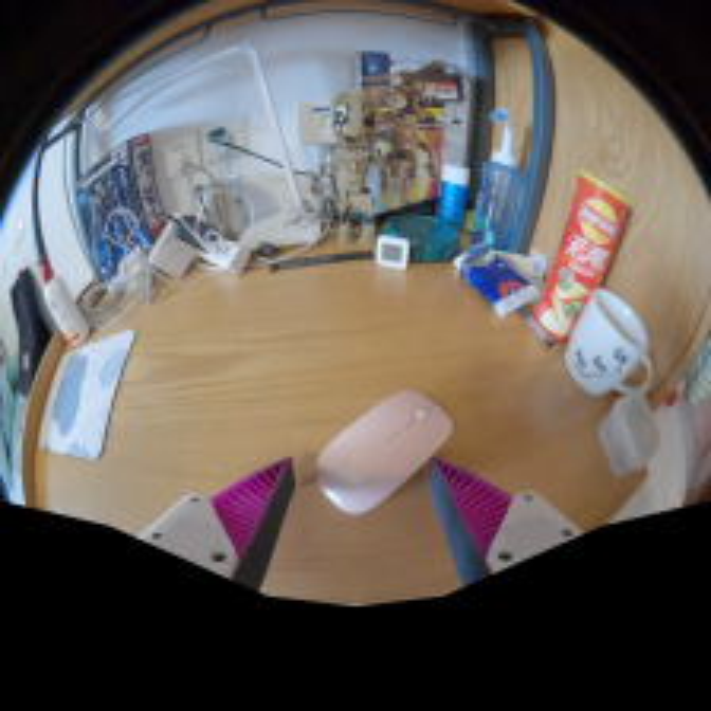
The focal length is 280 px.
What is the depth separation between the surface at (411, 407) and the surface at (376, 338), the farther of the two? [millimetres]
Just about 74 millimeters.
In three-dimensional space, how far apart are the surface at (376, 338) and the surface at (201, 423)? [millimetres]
Roughly 197 millimeters in a straight line.
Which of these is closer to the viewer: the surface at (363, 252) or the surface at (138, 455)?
That's the surface at (138, 455).
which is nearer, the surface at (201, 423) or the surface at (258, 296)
The nearer one is the surface at (201, 423).
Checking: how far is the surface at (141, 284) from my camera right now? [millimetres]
Estimated at 368 millimeters.
